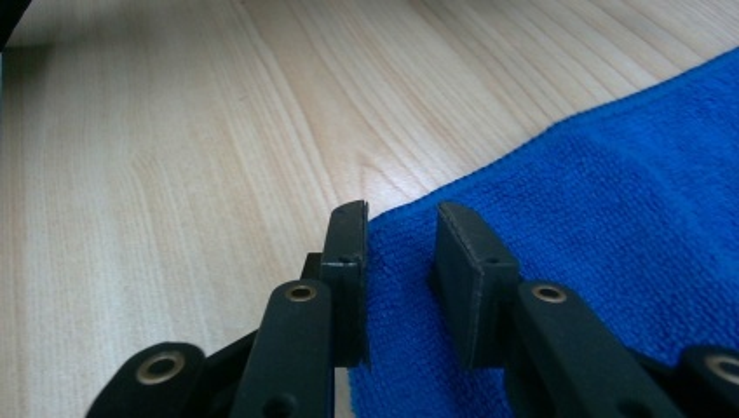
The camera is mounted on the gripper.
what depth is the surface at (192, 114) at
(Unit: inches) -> 6.1 in
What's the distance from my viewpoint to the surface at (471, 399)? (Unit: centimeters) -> 8.0 cm
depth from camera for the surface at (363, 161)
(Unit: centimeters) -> 13.6 cm
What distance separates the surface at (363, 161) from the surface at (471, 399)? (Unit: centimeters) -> 8.3 cm
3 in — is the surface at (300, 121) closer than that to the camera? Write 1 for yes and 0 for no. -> 0
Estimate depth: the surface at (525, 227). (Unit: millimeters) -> 118 mm
